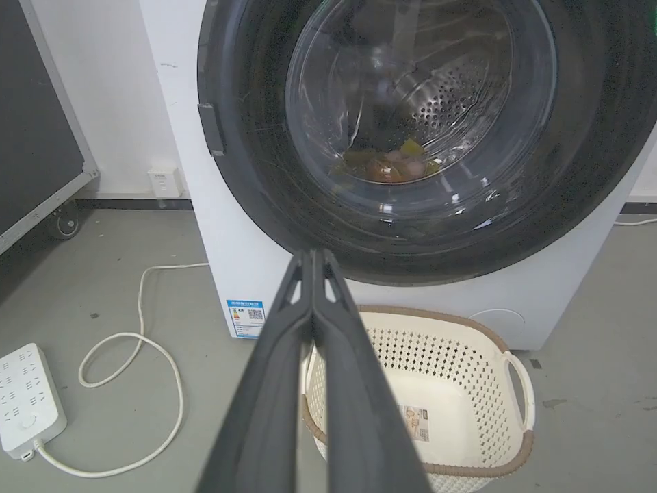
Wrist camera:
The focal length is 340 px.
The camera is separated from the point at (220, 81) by 36.4 cm.
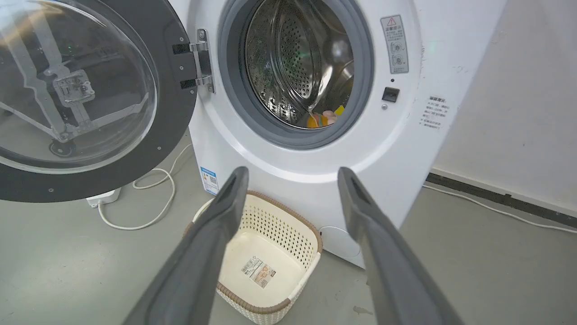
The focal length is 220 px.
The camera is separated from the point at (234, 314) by 51.6 cm.
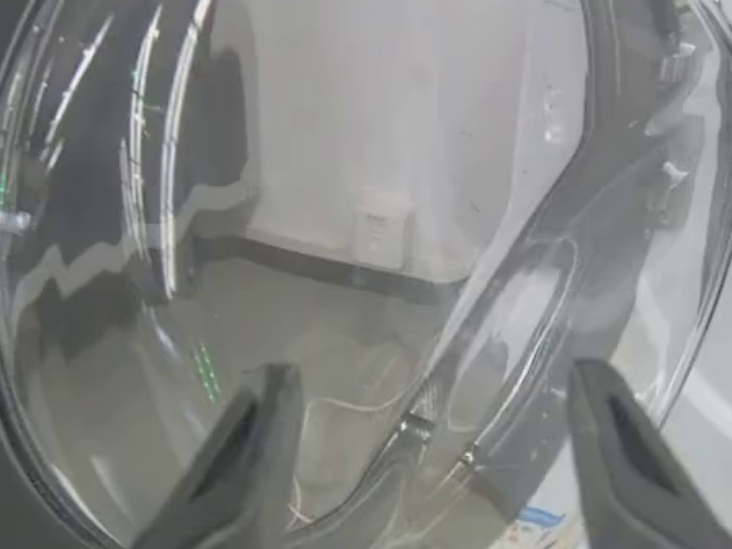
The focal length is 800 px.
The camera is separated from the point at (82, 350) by 22.7 cm.
